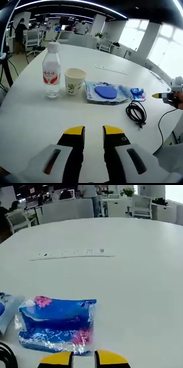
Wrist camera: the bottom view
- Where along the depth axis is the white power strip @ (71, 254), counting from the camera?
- about 0.422 meters
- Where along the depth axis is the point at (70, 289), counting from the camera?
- about 0.285 meters
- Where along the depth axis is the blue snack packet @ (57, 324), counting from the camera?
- about 0.192 meters
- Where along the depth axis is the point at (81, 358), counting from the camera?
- about 0.161 meters
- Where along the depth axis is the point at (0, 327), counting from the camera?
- about 0.189 meters
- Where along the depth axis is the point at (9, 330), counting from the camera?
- about 0.201 meters
